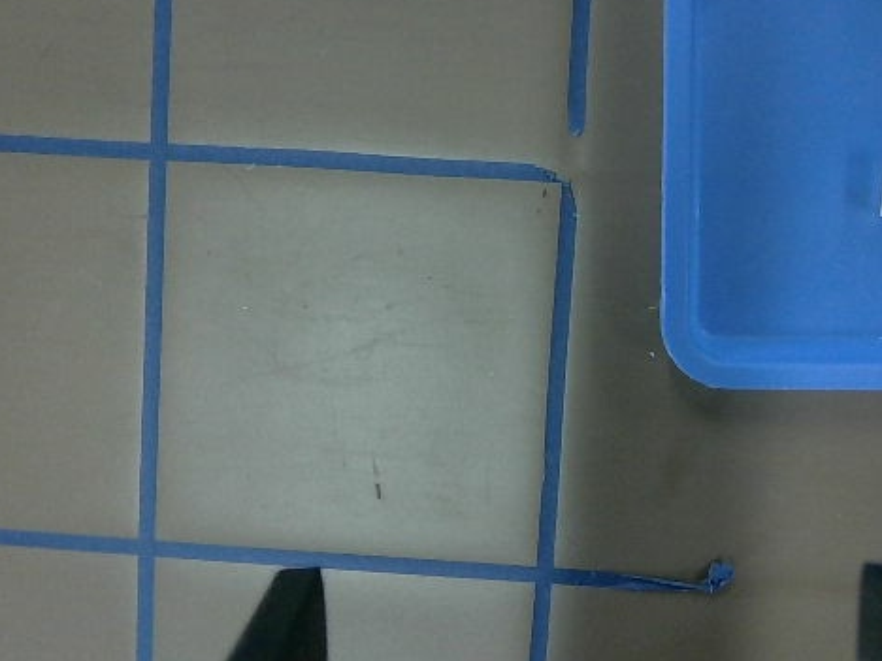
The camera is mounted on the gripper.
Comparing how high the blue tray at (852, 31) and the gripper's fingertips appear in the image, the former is higher.
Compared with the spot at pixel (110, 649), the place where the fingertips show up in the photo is higher.
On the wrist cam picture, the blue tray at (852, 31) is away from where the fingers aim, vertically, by 15 centimeters up.
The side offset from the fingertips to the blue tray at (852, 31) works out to 17 centimeters right.
